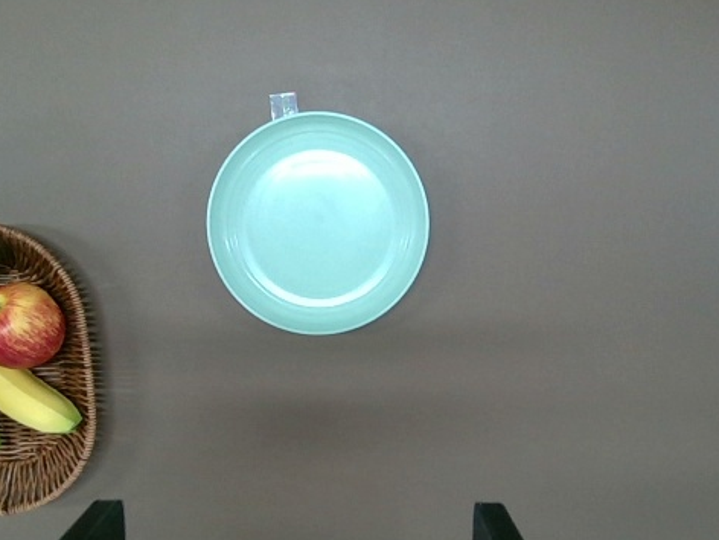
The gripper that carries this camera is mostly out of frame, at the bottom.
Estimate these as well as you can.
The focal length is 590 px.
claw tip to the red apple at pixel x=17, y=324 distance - 16.7 in
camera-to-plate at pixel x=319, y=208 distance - 21.3 in
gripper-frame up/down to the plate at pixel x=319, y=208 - 4.1 in up
